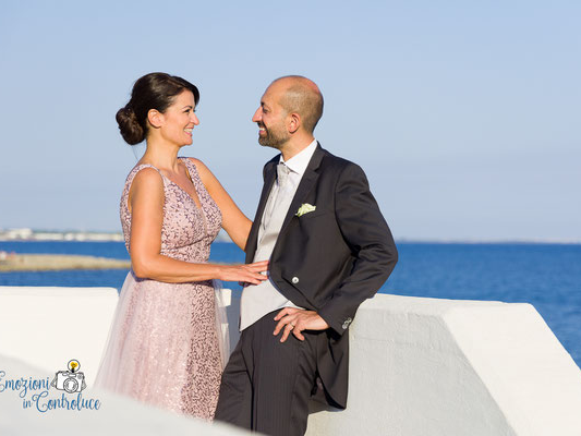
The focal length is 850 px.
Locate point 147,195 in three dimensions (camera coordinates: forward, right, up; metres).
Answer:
(3.42, -0.58, 0.09)

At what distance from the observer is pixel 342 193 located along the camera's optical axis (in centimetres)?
322

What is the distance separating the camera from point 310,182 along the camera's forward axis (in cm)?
330

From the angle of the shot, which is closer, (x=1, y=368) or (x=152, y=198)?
(x=1, y=368)

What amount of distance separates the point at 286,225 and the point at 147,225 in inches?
21.9

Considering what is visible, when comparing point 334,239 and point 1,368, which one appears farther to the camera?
point 334,239

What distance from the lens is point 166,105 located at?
362 centimetres

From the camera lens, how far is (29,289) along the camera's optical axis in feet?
14.4

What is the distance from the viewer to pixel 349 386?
3.39 meters

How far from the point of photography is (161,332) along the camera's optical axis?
3.54 meters

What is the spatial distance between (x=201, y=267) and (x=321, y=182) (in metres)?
0.61

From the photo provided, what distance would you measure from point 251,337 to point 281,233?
0.43 metres

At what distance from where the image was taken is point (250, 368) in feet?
11.0

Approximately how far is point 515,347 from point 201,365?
1.34 m

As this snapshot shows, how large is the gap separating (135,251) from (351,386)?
1.01 m

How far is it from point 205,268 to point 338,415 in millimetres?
811

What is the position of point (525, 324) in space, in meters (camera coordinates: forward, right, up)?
(3.03, 0.85, -0.38)

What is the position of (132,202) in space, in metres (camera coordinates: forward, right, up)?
(3.48, -0.65, 0.06)

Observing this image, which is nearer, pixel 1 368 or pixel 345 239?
pixel 1 368

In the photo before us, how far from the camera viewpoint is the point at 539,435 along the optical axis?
271 cm

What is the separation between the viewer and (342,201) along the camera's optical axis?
320 centimetres
